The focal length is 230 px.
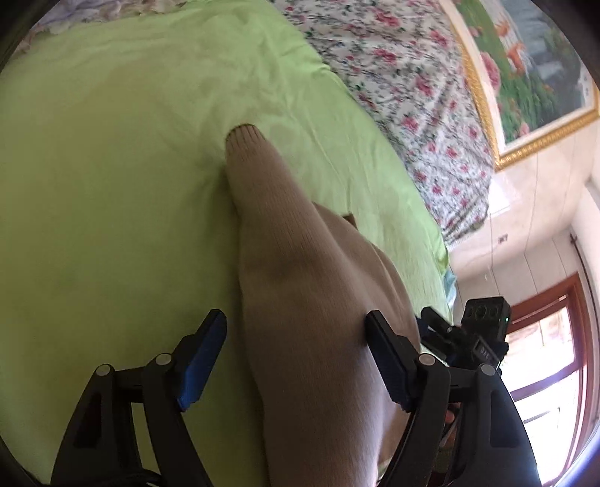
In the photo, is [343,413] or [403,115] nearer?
[343,413]

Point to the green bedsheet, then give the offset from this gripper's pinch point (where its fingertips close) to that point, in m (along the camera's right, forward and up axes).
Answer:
(113, 187), offset (-0.108, -0.029, 0.073)

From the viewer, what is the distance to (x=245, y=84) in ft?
0.798

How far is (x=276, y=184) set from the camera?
0.485 feet

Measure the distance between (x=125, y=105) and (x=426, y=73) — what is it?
52.7 centimetres

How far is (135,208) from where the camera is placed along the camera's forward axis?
111 mm

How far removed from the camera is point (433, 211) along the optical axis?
2.375ft

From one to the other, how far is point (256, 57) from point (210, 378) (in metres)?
0.397

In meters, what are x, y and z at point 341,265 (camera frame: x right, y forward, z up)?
(0.026, 0.130, -0.008)

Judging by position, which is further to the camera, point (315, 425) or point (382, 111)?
point (382, 111)

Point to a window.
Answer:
[551, 356]

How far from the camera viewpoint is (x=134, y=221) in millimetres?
109

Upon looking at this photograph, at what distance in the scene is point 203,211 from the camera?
14.9 centimetres

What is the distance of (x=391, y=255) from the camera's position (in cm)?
45.4

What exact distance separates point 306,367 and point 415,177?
63.9 centimetres

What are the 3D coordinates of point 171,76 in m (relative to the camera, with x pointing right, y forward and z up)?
(-0.122, 0.154, 0.173)

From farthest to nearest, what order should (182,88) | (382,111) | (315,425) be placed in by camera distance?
(382,111), (182,88), (315,425)

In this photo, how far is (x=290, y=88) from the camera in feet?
1.025

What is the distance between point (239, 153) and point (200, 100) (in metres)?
0.092

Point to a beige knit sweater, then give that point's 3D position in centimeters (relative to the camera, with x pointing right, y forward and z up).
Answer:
(300,281), at (0.2, 12.1, -1.5)
